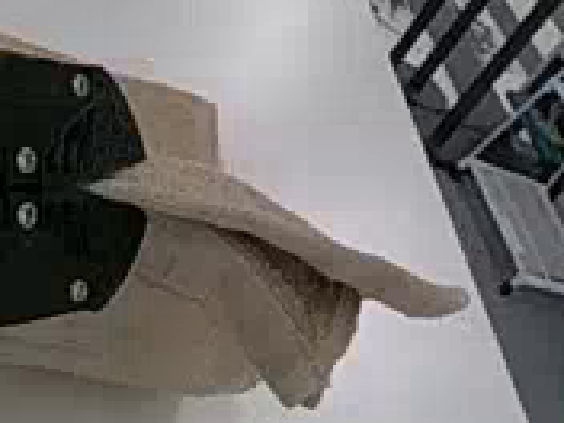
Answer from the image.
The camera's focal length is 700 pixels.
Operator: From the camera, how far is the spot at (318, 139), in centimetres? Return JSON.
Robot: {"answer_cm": 57.6}
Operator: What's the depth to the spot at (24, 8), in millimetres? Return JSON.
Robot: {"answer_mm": 504}
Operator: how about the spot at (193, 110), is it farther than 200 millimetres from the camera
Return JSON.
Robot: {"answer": true}
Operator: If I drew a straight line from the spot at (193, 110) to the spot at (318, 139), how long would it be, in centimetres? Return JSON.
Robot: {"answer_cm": 13.6}
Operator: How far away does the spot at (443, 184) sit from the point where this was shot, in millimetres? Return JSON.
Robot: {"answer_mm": 2398}
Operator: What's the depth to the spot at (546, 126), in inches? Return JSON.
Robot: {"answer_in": 107.3}
